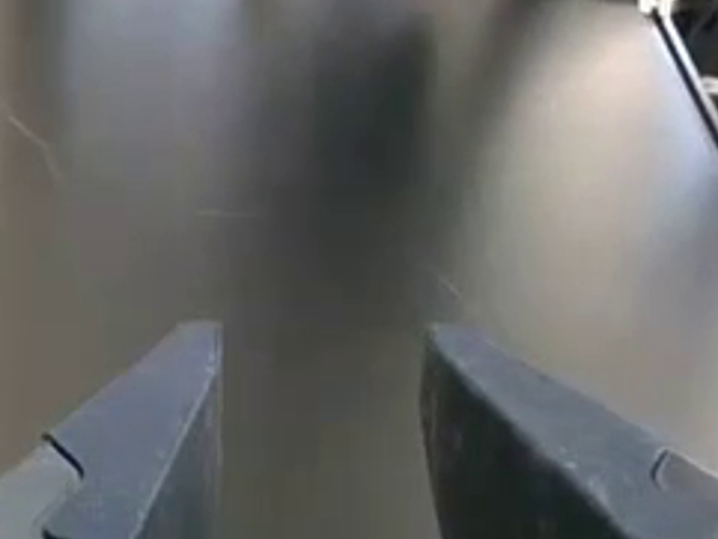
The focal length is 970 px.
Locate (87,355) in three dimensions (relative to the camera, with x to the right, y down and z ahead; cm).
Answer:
(-8.8, 2.8, 30.5)

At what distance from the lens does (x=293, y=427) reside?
314 mm

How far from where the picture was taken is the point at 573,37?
522 mm

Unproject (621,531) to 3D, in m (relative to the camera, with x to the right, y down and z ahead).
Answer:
(0.016, 0.017, 0.065)

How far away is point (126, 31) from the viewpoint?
1.345 feet

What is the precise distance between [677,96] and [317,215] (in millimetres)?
237

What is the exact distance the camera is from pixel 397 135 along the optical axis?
42.4 centimetres

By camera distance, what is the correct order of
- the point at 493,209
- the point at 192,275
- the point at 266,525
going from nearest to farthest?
the point at 266,525 → the point at 192,275 → the point at 493,209

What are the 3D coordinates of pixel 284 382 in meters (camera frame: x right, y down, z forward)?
(-0.026, 0.037, 0.324)

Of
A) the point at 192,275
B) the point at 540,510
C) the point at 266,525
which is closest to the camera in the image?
the point at 540,510

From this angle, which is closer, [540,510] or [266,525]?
[540,510]

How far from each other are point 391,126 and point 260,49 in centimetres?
6.9

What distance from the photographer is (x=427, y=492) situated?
1.038 ft

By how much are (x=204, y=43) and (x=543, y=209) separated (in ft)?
0.542

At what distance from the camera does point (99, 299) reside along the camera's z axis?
32.0cm

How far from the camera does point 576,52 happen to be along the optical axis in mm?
512

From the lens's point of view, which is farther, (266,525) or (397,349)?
(397,349)

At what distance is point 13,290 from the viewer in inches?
12.24

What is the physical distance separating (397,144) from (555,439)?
349 millimetres

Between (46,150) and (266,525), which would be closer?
(266,525)

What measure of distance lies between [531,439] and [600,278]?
1.114 ft

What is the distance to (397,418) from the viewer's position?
33.1 centimetres

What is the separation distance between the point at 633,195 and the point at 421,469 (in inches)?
7.55
